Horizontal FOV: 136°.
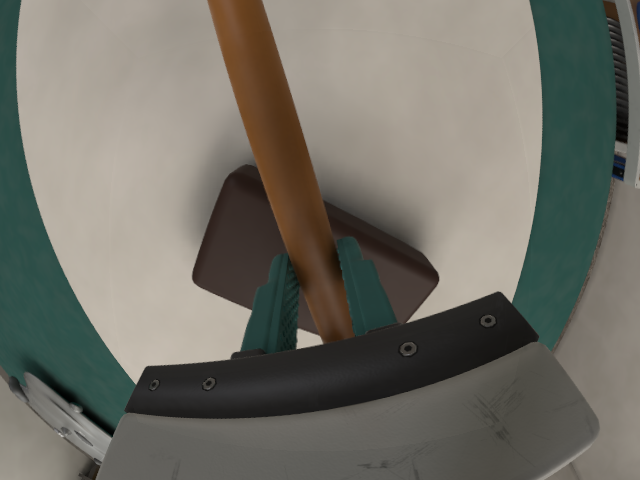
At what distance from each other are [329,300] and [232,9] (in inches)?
5.96

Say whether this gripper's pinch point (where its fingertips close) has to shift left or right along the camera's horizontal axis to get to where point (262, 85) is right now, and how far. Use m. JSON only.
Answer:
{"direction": "left", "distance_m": 0.023}

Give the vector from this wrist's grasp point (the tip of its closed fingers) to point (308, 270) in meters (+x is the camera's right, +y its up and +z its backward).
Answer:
(-0.004, -0.004, 0.017)

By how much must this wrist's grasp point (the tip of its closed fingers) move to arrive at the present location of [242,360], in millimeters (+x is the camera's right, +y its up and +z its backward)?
(-19, -20, 87)

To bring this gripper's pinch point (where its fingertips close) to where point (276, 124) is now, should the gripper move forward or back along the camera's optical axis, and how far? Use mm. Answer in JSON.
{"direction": "back", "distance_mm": 47}

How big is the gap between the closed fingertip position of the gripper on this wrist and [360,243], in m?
0.075

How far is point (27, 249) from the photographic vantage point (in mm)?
279

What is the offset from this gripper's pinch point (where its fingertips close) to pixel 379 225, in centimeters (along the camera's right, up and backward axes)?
(6.4, 2.7, -12.4)

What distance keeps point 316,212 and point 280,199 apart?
18 millimetres

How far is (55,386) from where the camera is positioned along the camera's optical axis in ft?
1.593

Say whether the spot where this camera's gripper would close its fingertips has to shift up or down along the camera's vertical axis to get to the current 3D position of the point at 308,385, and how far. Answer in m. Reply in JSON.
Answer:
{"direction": "down", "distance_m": 0.020}

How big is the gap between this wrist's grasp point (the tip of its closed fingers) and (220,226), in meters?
0.098

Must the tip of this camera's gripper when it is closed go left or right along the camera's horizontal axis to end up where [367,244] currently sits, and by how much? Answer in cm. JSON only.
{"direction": "right", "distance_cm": 4.1}

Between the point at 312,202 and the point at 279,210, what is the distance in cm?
1.6

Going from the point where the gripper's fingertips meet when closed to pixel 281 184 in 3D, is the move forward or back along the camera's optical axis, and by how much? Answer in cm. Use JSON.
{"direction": "back", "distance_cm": 3.6}

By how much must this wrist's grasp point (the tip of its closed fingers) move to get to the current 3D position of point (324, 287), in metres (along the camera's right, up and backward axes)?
(0.004, -0.013, 0.014)

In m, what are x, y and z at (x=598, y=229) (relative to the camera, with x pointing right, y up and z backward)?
(0.517, 0.019, -0.307)

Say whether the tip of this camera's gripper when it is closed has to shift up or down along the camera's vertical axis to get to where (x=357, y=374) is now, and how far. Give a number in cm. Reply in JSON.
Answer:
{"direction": "down", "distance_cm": 1.7}

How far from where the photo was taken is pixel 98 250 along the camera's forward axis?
10.81 inches

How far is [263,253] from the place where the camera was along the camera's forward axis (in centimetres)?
21.8
